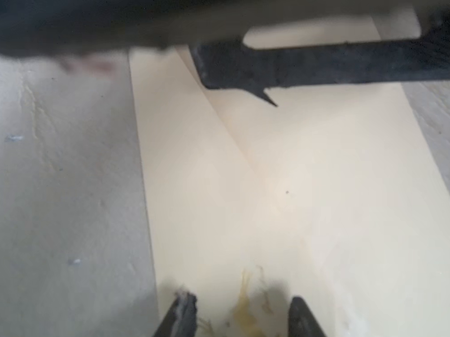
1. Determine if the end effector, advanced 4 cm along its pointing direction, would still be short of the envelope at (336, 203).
no
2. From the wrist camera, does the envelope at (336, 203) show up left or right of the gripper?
right
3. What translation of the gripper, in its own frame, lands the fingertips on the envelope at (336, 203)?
3.4 cm to the right; 2.0 cm up; 2.3 cm forward
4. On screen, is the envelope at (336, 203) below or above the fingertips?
above
